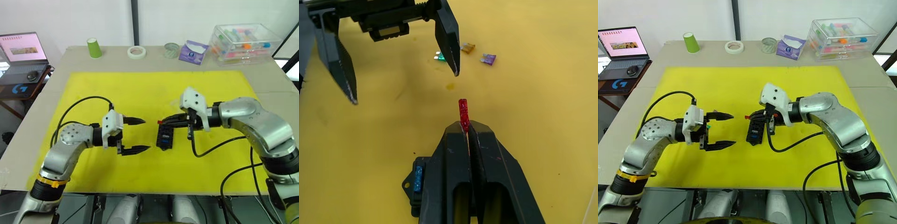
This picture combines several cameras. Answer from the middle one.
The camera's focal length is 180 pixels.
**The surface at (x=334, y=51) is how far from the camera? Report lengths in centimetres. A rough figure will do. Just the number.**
13

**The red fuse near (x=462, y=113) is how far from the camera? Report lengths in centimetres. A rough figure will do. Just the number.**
10

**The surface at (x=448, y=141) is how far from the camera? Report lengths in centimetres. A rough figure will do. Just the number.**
7

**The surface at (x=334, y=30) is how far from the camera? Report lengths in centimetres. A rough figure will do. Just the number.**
14

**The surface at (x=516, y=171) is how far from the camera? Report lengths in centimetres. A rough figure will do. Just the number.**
6

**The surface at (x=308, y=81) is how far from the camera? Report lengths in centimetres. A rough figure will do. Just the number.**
23

